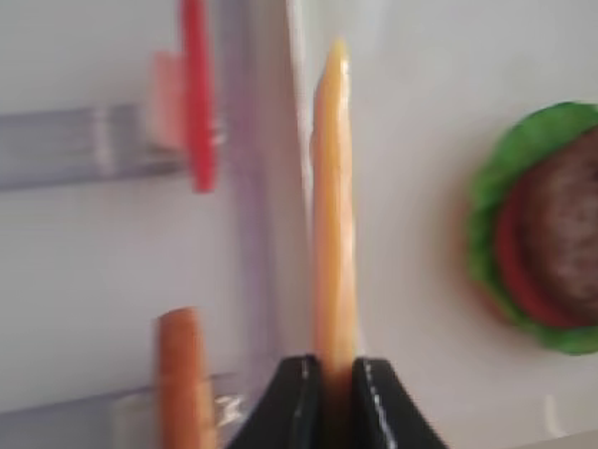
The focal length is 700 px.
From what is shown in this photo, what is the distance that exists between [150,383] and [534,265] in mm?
179

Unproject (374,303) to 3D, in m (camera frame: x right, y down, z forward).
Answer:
(0.037, 0.039, 0.343)

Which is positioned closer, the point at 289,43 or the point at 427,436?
the point at 427,436

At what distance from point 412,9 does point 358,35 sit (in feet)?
0.11

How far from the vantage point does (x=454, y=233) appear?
13.89 inches

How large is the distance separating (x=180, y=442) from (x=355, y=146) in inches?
7.03

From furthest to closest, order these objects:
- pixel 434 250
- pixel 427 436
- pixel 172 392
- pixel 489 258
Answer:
pixel 434 250
pixel 489 258
pixel 172 392
pixel 427 436

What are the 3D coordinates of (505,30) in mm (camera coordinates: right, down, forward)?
(110, -103, 369)

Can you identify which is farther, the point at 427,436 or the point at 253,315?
the point at 253,315

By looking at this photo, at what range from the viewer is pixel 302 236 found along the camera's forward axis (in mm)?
337

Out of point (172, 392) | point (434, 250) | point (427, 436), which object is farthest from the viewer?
point (434, 250)

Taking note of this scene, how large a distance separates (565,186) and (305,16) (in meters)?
0.15

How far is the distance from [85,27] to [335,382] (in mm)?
280

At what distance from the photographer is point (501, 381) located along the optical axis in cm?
34.7

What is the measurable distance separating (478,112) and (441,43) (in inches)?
1.60

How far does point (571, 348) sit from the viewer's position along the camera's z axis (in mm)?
330

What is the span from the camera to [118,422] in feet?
1.02

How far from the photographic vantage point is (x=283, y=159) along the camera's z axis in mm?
341

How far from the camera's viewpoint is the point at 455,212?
0.35m

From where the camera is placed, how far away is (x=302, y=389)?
0.10m

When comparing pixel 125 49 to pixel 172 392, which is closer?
pixel 172 392

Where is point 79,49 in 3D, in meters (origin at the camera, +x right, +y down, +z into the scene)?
(-0.103, -0.082, 0.335)

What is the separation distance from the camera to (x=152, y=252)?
12.89 inches
